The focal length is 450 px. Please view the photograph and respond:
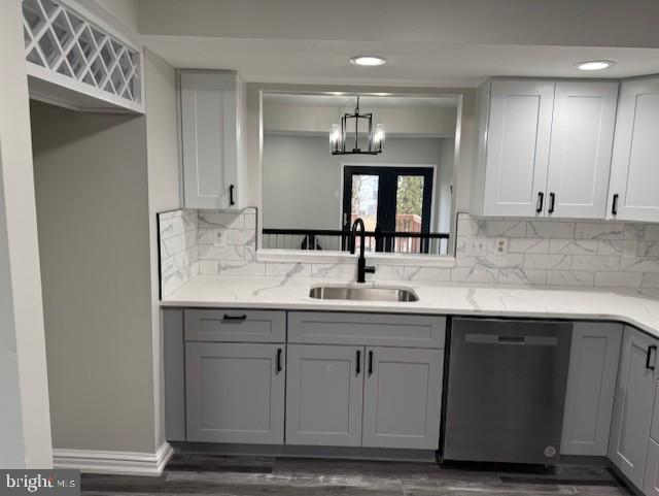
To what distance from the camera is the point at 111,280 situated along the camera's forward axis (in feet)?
7.16

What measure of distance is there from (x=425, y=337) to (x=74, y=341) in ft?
5.77

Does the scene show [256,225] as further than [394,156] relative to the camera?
No

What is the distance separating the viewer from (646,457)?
2.10m

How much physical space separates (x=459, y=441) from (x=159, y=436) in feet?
5.19

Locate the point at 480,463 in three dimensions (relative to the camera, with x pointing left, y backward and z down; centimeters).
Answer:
(-83, -247, 118)

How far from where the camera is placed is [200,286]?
2.65 metres

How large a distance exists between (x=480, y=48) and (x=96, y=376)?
240cm

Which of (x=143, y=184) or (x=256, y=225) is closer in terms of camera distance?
(x=143, y=184)

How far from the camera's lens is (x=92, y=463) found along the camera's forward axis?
2.31 m

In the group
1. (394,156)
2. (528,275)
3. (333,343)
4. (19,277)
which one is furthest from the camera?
(394,156)

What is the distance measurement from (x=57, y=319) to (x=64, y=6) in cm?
142

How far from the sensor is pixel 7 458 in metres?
1.29

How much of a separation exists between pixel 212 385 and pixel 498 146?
6.71 ft

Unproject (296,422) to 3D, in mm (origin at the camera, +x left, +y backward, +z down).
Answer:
(180, -2424, 934)

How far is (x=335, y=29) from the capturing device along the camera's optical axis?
1.91 m

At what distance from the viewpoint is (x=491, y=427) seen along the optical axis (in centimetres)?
236

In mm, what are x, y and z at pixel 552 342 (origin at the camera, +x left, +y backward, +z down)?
(-1125, -2277, 478)

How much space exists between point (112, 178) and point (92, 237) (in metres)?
0.30

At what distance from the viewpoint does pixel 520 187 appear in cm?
257

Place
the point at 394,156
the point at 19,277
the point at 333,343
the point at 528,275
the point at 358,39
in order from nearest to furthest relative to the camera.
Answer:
the point at 19,277 < the point at 358,39 < the point at 333,343 < the point at 528,275 < the point at 394,156

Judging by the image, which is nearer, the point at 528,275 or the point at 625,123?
the point at 625,123

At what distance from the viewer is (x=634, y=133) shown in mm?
2436
